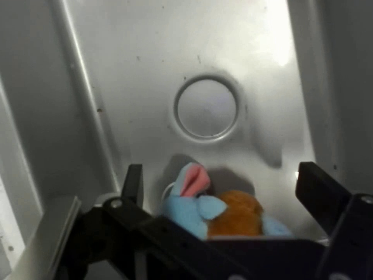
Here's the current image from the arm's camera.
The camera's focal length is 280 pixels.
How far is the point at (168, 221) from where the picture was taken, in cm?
9.5 cm
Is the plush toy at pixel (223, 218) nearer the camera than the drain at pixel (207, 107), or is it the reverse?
The plush toy
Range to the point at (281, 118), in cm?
18.3 cm
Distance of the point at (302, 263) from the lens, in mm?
86 mm
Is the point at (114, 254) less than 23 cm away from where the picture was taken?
Yep
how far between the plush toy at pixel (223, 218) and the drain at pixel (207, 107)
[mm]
69 mm
